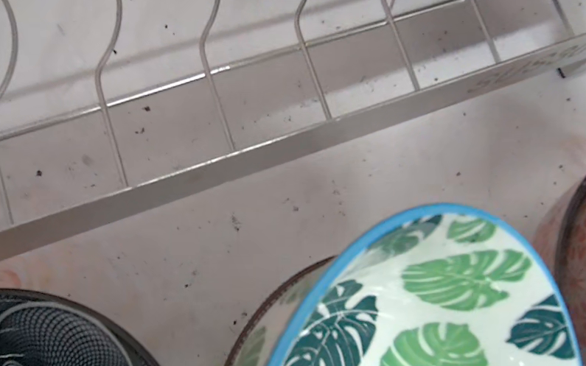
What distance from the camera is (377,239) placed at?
111mm

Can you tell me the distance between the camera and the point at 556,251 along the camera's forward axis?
180 mm

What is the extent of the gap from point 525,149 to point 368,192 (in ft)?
0.279

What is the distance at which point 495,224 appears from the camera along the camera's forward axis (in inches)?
5.20

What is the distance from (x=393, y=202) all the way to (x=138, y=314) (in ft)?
0.395

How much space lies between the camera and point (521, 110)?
0.262 metres

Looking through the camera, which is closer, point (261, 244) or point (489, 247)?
point (489, 247)

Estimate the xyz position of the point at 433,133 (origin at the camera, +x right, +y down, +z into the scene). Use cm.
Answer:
(6.4, -2.1, 24.5)

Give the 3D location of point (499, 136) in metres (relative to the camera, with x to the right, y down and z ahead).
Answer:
(0.098, -0.020, 0.255)

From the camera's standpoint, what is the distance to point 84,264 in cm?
18.7

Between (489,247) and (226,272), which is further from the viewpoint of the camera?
(226,272)

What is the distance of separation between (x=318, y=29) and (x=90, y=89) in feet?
0.356

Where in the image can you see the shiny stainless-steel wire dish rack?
[82,220]

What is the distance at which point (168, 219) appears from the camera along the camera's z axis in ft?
0.657

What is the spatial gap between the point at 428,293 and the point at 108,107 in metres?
0.143

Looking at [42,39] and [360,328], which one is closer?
[360,328]

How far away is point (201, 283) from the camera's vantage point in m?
0.198

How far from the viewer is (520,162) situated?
254 mm
